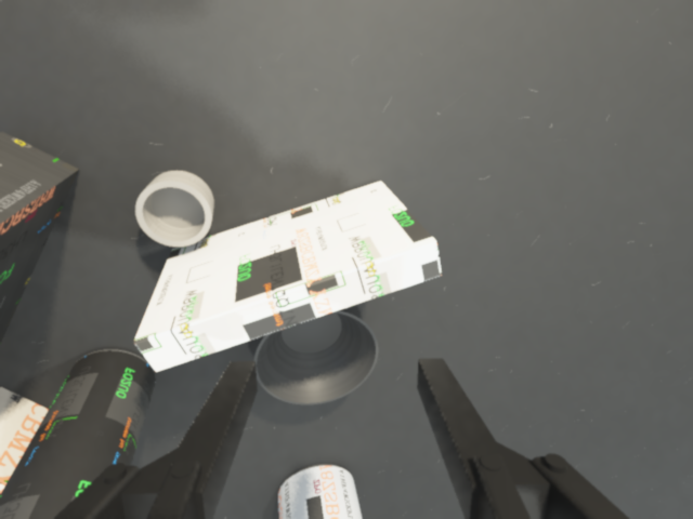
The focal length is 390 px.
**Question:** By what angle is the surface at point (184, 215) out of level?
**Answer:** ~0 degrees

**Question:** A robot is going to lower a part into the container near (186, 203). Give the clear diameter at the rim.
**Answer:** ~3 centimetres

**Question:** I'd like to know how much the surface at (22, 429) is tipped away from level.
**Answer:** ~90 degrees

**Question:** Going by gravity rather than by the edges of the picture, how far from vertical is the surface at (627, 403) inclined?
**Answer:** ~90 degrees

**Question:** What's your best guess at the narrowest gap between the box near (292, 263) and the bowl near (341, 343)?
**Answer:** ~3 centimetres

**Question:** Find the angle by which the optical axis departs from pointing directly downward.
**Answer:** ~31 degrees

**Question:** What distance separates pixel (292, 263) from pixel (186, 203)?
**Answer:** ~8 centimetres

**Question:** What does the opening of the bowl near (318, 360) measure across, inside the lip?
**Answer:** ~8 centimetres

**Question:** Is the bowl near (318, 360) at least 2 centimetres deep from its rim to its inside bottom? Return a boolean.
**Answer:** true

